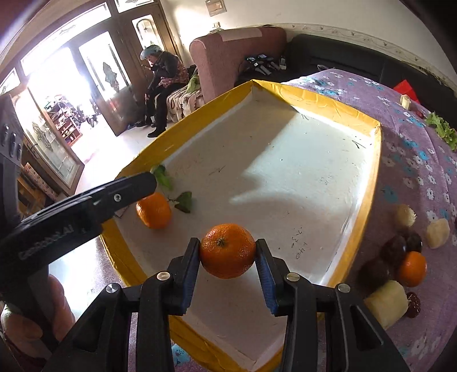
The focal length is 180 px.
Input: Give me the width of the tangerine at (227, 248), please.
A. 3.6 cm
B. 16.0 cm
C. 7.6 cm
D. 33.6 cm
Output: A.
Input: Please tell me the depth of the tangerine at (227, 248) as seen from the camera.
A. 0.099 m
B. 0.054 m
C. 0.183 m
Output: A.
